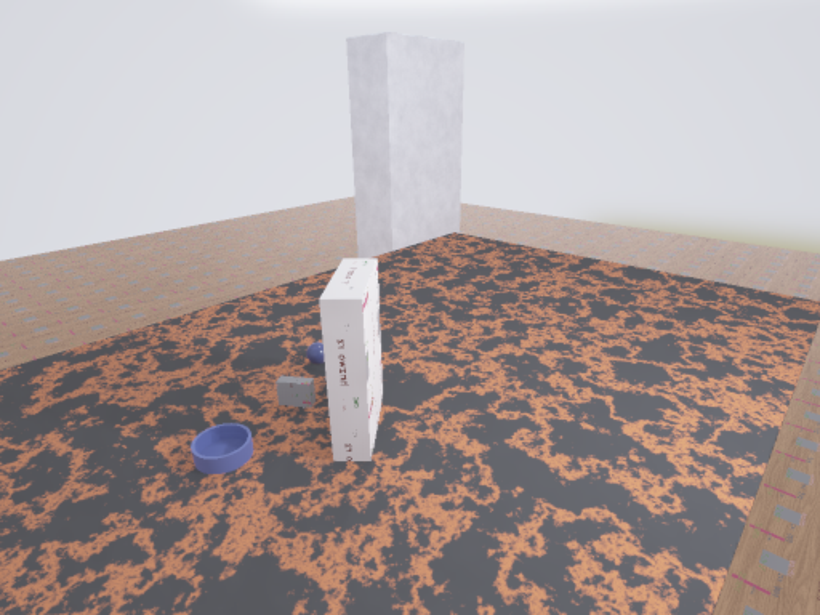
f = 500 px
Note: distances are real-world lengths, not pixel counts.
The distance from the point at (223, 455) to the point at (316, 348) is 307 millimeters.
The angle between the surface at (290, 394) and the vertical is 0°.
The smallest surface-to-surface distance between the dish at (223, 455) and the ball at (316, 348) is 228 millimeters.
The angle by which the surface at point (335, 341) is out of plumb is 0°.
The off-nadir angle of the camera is 68°.
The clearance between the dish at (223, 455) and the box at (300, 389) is 96 millimeters.
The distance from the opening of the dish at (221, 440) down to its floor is 24 millimeters.
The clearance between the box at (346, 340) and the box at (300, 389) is 59 millimeters.
